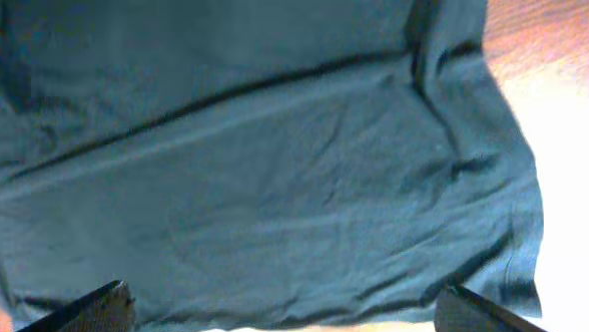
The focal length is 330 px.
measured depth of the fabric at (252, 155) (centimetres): 32
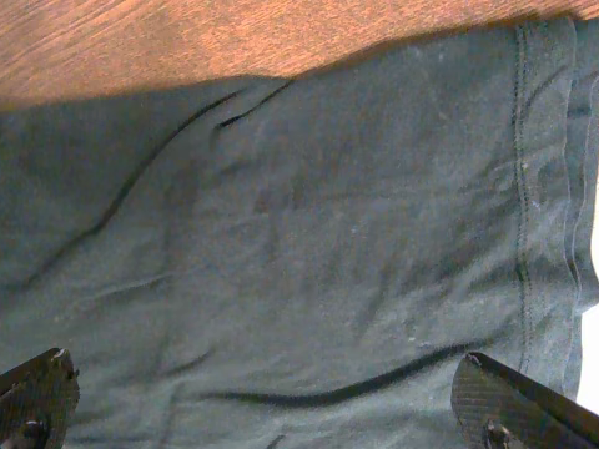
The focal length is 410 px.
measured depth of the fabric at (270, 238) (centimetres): 24
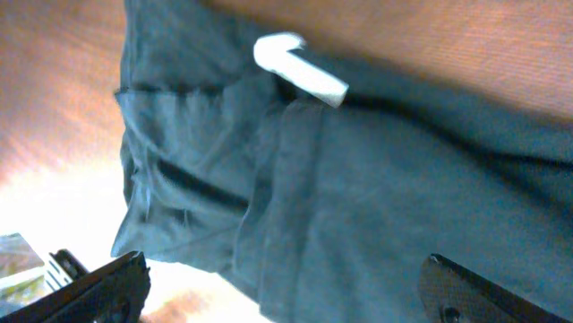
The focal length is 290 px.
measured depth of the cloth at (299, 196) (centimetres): 20
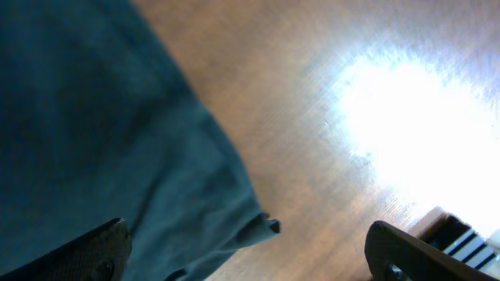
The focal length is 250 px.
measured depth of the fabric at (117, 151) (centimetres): 20
